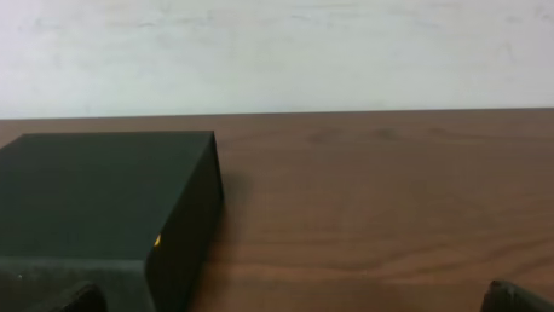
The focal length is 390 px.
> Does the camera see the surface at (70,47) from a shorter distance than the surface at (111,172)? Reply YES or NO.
NO
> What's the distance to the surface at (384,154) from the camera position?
49.2 cm
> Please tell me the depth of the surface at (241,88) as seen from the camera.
61.9 cm
